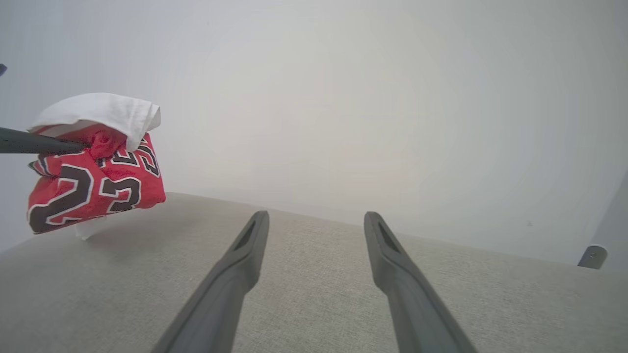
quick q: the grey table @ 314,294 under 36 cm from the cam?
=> yes
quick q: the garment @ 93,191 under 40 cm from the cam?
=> yes
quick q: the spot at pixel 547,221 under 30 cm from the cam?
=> no
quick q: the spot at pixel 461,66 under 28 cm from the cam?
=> no
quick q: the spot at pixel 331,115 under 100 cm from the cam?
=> yes
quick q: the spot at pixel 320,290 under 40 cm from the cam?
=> yes
